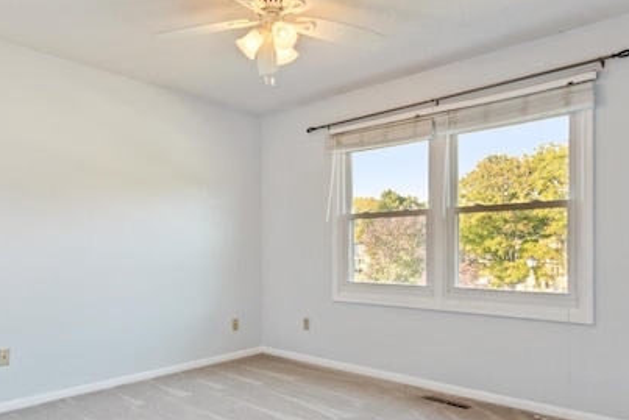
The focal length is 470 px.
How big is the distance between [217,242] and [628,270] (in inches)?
124

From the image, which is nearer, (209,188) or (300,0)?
(300,0)

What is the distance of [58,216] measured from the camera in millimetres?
3316

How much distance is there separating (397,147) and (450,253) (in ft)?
3.28

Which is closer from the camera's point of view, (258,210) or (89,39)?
(89,39)

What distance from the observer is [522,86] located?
10.9ft

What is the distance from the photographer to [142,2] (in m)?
2.64

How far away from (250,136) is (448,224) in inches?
87.2

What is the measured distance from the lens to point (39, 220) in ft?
10.5

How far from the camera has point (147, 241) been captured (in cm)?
385

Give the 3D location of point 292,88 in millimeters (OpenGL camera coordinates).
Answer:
(-197, 1012, -4123)

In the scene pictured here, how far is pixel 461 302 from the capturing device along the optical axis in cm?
350

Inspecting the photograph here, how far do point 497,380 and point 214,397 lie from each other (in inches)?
78.4

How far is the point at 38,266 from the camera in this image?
317cm

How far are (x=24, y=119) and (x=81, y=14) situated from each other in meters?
0.91

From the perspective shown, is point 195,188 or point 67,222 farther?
point 195,188

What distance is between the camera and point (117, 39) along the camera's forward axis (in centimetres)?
311

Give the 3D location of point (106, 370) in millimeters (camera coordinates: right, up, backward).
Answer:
(-1606, -1243, -3462)

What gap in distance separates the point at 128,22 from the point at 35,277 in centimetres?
180

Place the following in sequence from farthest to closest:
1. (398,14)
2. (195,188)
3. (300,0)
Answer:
1. (195,188)
2. (398,14)
3. (300,0)

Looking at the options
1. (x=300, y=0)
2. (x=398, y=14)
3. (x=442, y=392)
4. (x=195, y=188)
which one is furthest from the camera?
(x=195, y=188)

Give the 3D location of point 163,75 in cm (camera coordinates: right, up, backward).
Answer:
(-120, 104, -377)

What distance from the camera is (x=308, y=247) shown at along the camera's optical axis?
4.46 metres
